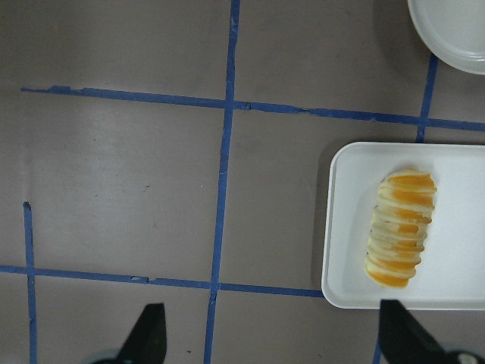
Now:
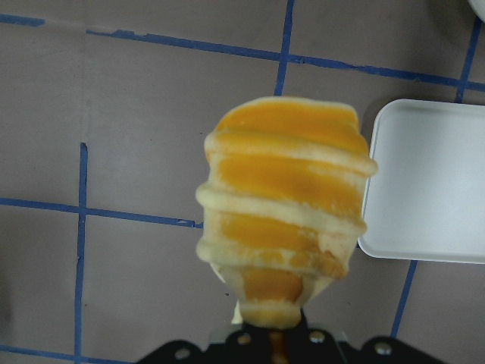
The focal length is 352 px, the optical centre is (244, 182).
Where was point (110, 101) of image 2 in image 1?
[50, 159]
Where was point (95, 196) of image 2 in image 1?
[43, 255]
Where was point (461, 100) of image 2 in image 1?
[423, 139]
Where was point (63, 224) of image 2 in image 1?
[12, 286]
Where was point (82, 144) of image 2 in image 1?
[25, 203]
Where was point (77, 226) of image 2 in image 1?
[27, 287]
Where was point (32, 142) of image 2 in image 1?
out of view
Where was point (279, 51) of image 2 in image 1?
[223, 98]
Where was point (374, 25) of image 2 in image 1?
[323, 66]
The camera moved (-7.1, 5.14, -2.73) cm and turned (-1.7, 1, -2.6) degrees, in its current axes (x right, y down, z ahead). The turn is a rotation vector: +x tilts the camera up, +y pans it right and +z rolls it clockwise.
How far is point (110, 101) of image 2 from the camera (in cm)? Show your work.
In image 1: (50, 159)
Lens distortion: small
Without the rotation = (50, 159) rotated by (1.7, -1, 2.6) degrees = (43, 139)
Disparity in x = 43 - 110 = -67 px
Pixels from centre = 43 - 244 = -201 px
Depth = (focal length · move right - pixels from centre · move ahead) / disparity = (352 · (-7.1) - (-201) · (-2.73)) / (-67) = (-2499.2 - 548.73) / (-67) = -3047.93 / (-67) = 45.5 cm
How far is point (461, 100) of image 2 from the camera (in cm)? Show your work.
In image 1: (423, 139)
Lens distortion: small
Without the rotation = (423, 139) rotated by (1.7, -1, 2.6) degrees = (418, 137)
Disparity in x = 418 - 461 = -43 px
Pixels from centre = 418 - 244 = 174 px
Depth = (focal length · move right - pixels from centre · move ahead) / disparity = (352 · (-7.1) - 174 · (-2.73)) / (-43) = (-2499.2 - (-475.02)) / (-43) = -2024.18 / (-43) = 47.1 cm
